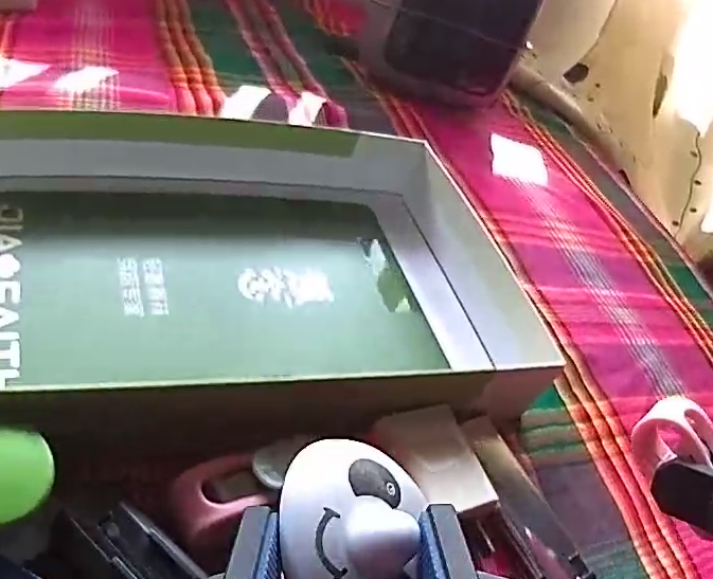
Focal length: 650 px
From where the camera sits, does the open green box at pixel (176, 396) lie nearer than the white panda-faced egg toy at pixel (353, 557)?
no

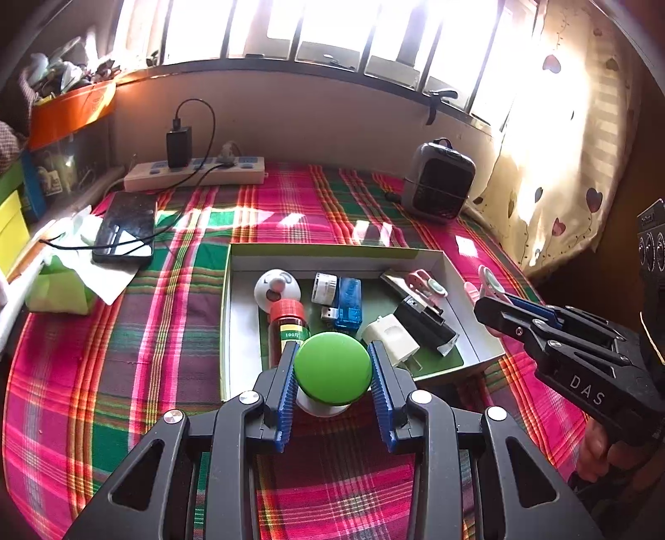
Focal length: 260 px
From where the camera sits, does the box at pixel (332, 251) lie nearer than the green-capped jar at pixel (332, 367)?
no

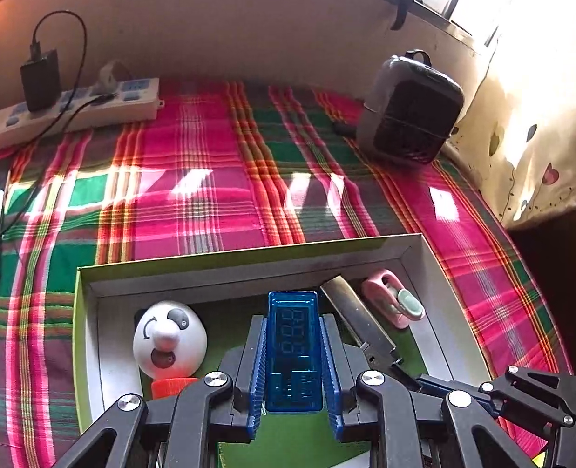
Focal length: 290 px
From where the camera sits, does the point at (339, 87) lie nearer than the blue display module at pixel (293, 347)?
no

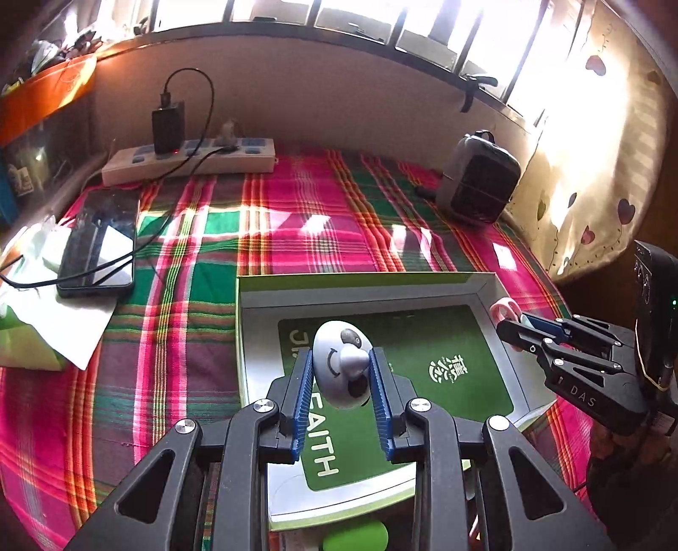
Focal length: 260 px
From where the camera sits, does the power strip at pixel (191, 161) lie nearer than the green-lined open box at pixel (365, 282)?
no

